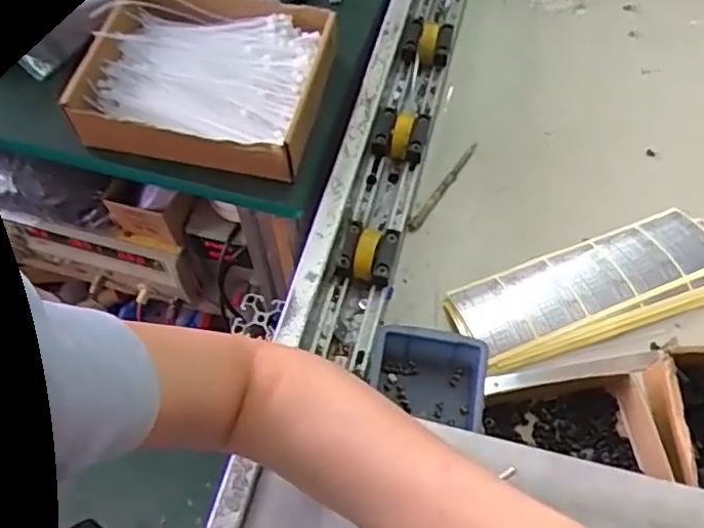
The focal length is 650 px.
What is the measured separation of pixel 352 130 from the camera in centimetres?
62.7

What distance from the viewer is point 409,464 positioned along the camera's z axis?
314 millimetres

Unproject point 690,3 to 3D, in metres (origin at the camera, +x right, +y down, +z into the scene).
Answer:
(0.465, -0.358, 0.879)

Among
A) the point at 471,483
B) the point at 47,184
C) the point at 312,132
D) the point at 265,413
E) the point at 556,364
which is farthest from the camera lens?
the point at 47,184

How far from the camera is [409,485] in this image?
307 mm

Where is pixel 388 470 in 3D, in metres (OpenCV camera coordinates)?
(0.018, 0.100, 0.314)

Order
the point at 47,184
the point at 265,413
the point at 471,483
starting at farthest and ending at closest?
the point at 47,184, the point at 265,413, the point at 471,483

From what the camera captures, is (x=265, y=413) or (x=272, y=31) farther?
(x=272, y=31)

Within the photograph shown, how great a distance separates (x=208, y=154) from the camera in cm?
58.6

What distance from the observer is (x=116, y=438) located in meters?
0.30

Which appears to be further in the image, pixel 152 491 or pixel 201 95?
pixel 152 491

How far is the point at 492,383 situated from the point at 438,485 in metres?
0.29

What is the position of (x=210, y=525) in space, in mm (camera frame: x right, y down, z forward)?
(-98, 182, 455)

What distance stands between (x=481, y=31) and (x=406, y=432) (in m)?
0.63

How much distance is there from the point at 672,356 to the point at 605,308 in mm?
82

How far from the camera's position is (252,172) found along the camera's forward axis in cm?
59.5

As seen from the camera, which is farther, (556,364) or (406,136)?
(406,136)

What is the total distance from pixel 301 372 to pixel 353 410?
0.132 ft

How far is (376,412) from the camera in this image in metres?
0.35

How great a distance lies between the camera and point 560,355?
0.59m

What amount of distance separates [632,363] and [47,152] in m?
0.59

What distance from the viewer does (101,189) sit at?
80.3 cm

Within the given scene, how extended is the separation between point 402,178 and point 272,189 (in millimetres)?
147
